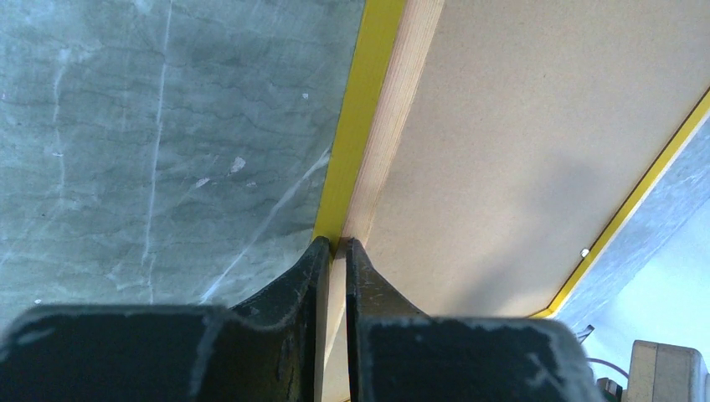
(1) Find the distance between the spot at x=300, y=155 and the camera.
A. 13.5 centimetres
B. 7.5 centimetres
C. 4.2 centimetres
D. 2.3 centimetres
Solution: A.
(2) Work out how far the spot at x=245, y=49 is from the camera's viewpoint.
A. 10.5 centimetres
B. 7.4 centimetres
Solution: A.
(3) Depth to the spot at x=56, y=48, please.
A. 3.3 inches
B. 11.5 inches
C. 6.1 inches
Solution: A.
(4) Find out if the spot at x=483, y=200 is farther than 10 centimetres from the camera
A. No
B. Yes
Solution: B.
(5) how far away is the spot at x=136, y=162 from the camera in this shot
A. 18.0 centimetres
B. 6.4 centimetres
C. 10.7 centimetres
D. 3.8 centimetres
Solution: C.
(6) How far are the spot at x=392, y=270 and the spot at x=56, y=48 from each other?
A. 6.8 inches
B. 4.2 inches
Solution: A.
